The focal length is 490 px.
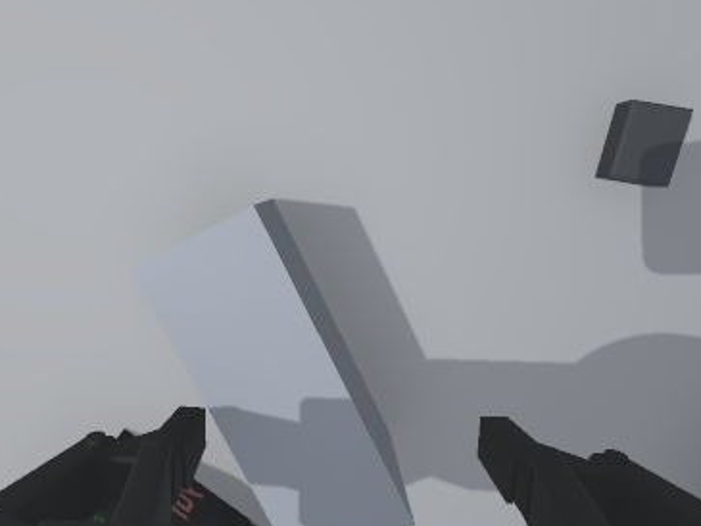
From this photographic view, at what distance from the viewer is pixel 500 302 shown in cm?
19.4

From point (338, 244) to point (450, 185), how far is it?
45mm

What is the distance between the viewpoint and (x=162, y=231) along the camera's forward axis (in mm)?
181

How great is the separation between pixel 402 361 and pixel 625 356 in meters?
0.082

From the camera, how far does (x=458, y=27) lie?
0.177m

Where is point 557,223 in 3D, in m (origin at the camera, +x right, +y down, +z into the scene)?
(0.073, -0.014, 0.190)

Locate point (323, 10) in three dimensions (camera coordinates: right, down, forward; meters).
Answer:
(-0.010, -0.088, 0.173)

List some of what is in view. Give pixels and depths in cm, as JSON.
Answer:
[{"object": "block", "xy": [277, 377], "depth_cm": 13.6}]

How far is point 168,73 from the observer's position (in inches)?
6.78

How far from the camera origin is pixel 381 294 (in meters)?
0.191

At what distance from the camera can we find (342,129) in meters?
0.180

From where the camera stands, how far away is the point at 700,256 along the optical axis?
196 millimetres

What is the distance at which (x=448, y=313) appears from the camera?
0.635ft
